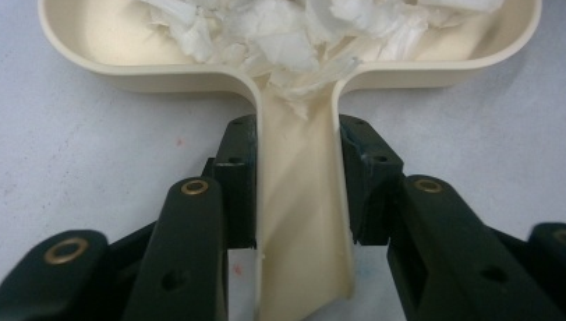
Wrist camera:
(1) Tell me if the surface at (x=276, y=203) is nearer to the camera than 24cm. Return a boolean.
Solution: true
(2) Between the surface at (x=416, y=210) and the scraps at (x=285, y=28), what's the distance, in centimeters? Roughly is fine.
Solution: It comes to 7cm.
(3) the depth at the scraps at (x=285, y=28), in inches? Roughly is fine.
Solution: Somewhere near 4in.
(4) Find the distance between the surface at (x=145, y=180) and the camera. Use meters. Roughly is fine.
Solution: It's about 0.12m away.
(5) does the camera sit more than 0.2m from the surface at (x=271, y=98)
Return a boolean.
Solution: false
